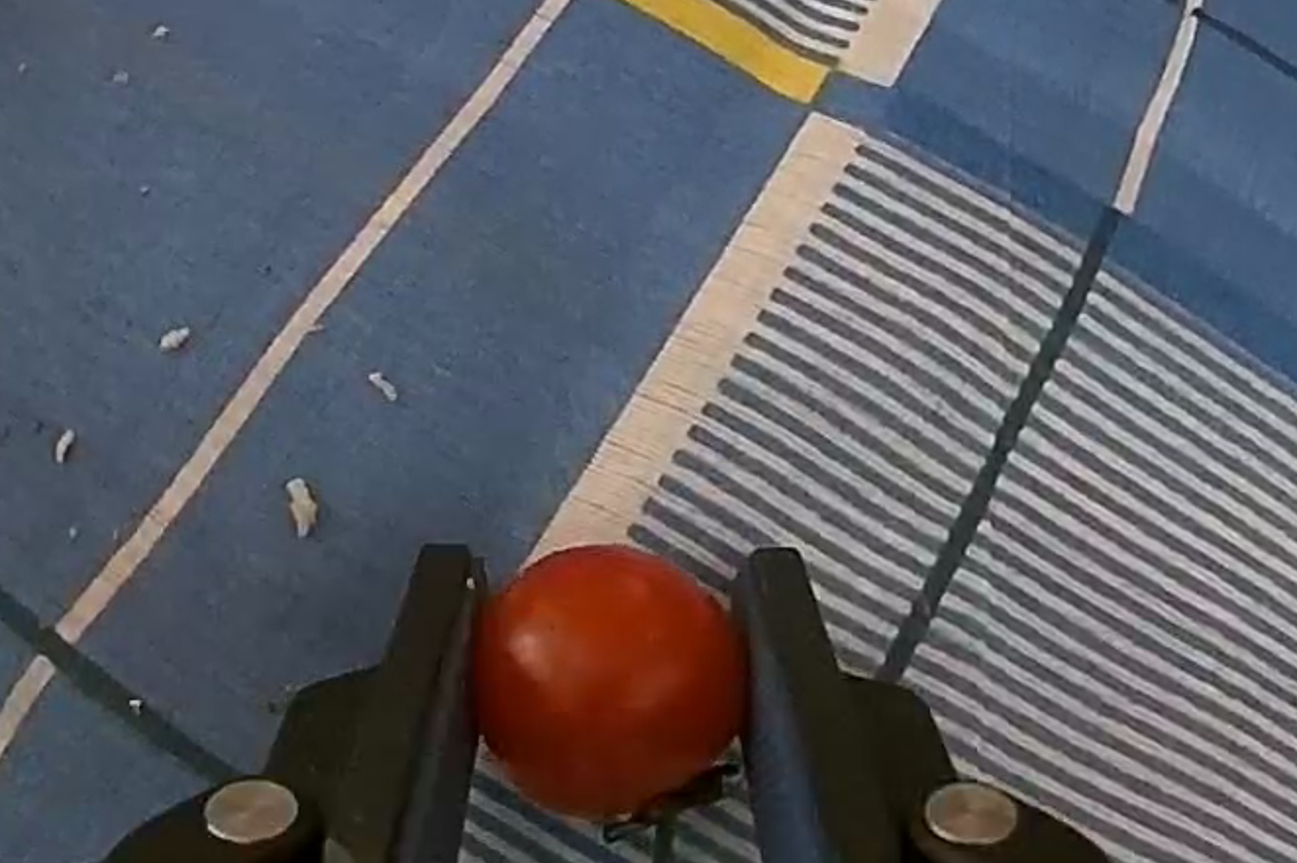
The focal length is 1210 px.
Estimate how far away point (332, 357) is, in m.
0.13
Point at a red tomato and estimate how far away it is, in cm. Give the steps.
Pixel: (605, 667)
Edges: (498, 758), (713, 597)
Apparent span = √((713 − 498)² + (758 − 597)²) = 269 px
True span ≈ 2.5 cm
Depth = focal length × true span / apparent span = 1210 × 2.5 / 269 = 11.2 cm
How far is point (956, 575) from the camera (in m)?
0.13
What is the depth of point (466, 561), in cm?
11.3
